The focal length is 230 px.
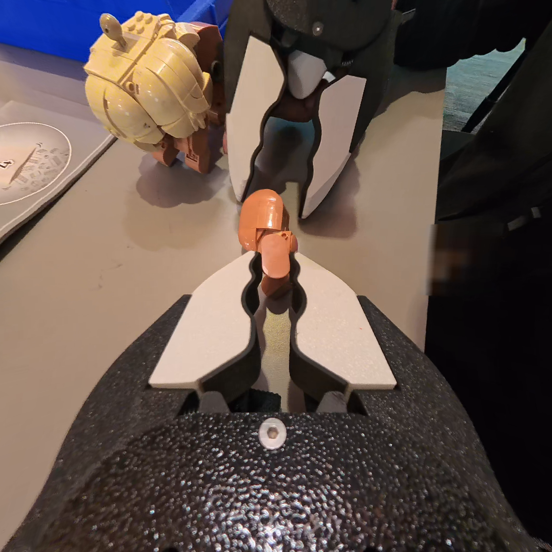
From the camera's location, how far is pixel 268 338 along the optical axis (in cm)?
15.5

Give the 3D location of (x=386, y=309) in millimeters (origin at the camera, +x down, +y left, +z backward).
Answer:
(24, -79, -166)

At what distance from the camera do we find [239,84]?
143mm

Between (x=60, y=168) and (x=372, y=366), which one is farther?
(x=60, y=168)

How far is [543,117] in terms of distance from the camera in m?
0.165

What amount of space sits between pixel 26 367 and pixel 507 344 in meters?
0.330

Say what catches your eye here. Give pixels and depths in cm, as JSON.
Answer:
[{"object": "plain grey tabletop", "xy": [89, 283], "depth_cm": 16.6}, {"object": "blue bin", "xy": [59, 27], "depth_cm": 23.8}, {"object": "open grey booklet", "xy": [44, 155], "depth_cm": 21.0}]

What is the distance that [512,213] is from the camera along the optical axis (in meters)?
0.177

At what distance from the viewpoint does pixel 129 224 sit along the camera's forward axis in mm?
187

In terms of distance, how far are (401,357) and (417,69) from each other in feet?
1.206

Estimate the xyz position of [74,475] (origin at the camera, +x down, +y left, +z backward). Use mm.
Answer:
(40, 40, -46)

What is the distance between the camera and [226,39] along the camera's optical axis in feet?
0.439

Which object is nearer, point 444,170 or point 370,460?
point 370,460

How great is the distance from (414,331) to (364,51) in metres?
0.178

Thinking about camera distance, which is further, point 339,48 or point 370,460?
point 339,48

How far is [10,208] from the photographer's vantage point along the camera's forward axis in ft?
0.595

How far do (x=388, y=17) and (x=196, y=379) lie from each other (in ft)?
0.666

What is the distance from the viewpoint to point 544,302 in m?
0.154
